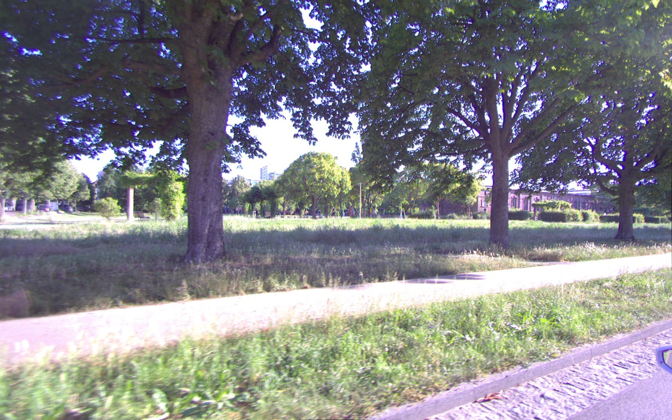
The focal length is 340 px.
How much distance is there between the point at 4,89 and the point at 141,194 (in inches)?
2910

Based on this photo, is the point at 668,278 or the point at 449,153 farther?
the point at 449,153

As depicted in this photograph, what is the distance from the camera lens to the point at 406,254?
8.53m

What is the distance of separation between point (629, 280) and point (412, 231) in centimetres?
939

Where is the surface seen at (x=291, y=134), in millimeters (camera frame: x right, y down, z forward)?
(-1380, -2160, 9984)

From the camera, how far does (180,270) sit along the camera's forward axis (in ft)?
20.9

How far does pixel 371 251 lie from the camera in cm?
951

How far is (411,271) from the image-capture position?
25.2 feet

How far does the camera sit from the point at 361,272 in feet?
24.0

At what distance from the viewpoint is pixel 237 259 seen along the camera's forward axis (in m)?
7.38

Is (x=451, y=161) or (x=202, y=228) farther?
(x=451, y=161)

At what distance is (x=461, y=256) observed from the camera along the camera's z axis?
953cm

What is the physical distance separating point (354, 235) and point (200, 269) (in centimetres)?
926

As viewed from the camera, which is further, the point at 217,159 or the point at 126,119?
the point at 126,119

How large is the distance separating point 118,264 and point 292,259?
3402mm

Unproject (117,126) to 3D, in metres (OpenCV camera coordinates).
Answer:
(-5.35, -2.00, 8.32)

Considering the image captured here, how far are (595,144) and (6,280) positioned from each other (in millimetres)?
24262

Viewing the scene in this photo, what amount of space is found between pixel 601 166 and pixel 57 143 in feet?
82.9

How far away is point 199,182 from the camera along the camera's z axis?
7.02 metres

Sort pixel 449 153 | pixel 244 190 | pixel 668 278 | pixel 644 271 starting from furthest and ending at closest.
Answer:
1. pixel 244 190
2. pixel 449 153
3. pixel 644 271
4. pixel 668 278

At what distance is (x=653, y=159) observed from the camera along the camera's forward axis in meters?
18.0

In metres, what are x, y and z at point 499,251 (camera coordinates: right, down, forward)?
(5.20, 1.22, 11.15)

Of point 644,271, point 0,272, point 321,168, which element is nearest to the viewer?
point 0,272
